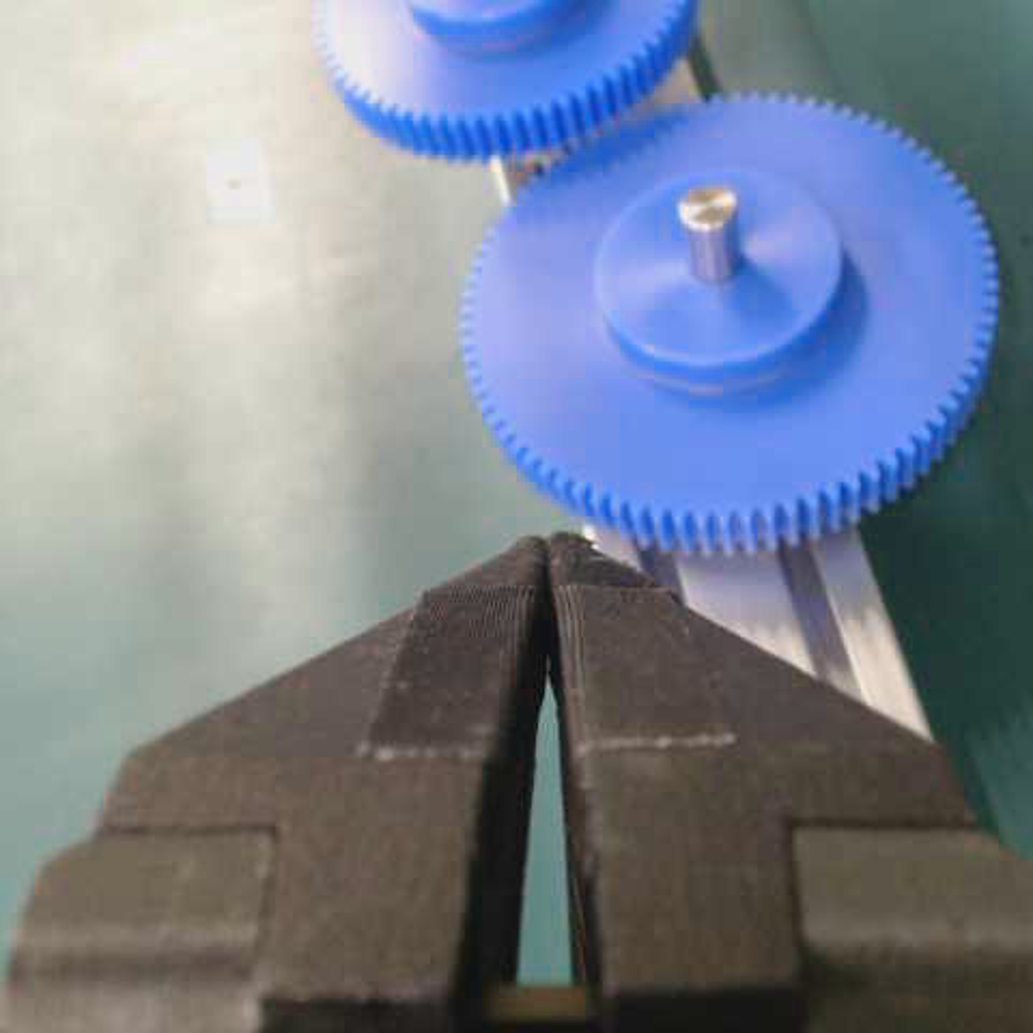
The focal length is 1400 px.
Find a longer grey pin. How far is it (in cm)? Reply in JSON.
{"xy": [711, 229], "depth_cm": 28.6}
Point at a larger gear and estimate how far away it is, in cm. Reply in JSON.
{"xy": [734, 323], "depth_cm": 29.5}
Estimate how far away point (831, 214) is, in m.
0.315
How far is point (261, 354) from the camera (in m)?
0.395
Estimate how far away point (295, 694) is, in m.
0.106
